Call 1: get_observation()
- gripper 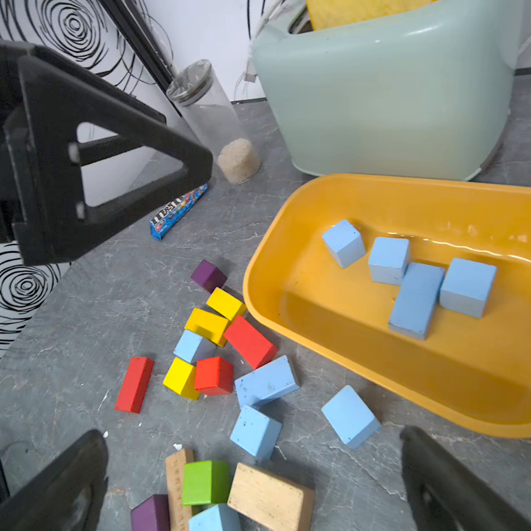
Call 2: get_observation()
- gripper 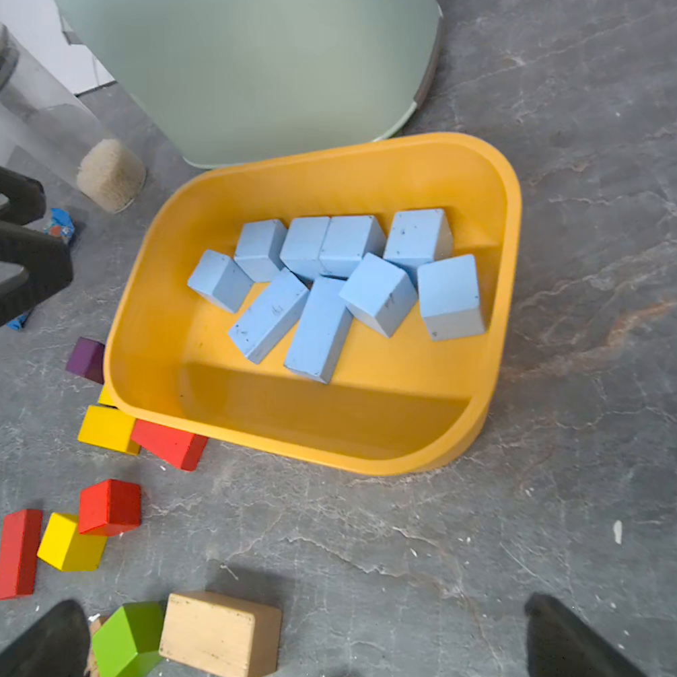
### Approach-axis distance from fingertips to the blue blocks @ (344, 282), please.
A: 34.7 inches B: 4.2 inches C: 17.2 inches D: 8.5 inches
D

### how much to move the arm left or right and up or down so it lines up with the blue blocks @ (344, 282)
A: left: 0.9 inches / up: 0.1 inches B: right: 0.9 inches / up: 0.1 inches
B

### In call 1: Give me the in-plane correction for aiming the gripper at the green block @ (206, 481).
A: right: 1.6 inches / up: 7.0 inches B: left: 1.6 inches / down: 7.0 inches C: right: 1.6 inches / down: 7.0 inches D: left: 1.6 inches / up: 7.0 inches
B

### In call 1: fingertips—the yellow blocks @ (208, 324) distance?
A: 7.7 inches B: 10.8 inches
B

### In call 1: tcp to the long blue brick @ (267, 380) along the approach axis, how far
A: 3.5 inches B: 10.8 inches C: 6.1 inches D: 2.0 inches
C

